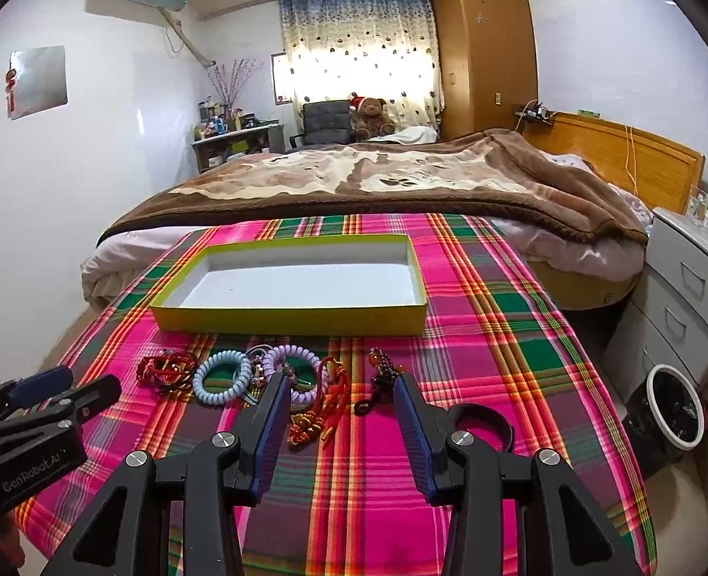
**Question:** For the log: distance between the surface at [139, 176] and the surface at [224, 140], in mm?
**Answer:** 1015

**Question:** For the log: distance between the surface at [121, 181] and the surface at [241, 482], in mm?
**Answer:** 2018

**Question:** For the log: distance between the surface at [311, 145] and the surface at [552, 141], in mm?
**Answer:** 1821

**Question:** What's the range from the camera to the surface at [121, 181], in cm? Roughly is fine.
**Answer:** 135

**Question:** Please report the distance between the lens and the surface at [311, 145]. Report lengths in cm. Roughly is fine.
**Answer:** 228

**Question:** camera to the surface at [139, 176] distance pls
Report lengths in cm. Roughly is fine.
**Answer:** 151

